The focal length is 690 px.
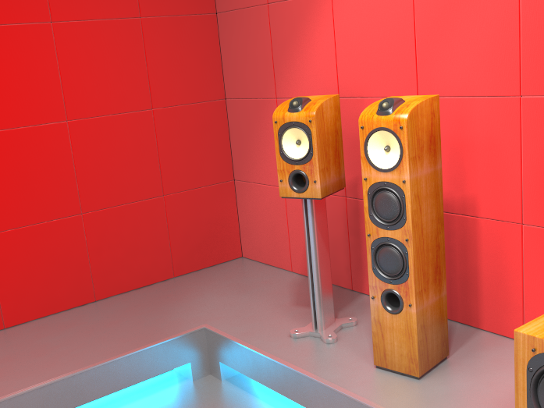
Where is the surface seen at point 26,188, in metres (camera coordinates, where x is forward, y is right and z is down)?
(3.52, -1.25, -0.08)

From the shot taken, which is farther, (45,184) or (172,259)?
(172,259)

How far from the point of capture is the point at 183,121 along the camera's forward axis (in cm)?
403

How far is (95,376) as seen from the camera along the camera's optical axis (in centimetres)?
299

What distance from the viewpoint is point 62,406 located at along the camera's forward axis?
2916mm

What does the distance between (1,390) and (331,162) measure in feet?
5.46

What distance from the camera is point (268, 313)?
341 centimetres

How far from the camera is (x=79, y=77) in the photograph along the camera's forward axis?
143 inches

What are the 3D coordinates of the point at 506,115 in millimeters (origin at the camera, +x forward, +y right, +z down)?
(2682, 907, -343)

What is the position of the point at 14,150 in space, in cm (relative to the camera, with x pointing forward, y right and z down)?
(346, -129, -27)

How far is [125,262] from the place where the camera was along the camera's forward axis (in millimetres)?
3903

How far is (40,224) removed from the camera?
358 centimetres

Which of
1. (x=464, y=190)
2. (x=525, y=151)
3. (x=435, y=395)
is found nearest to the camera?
(x=435, y=395)

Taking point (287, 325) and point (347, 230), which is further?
point (347, 230)

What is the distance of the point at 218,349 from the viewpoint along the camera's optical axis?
325cm

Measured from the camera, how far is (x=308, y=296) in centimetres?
360

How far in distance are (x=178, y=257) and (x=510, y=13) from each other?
2339 mm

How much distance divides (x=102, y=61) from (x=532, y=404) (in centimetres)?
270

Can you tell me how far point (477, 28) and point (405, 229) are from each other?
0.87 m

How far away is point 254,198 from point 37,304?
137cm

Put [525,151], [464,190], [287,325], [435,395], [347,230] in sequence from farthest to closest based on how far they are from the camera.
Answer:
[347,230] → [287,325] → [464,190] → [525,151] → [435,395]

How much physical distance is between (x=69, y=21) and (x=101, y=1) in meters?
0.21
